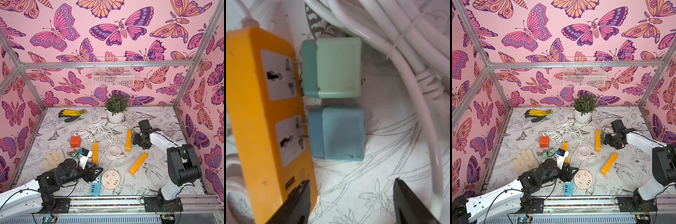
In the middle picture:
[INFO] sideways and up-down end effector shift to the orange strip at pixel column 251, row 101: 6.8 centimeters left, 5.2 centimeters up
[INFO] end effector advance needed to reach the orange strip at pixel column 251, row 101: 2.1 centimeters
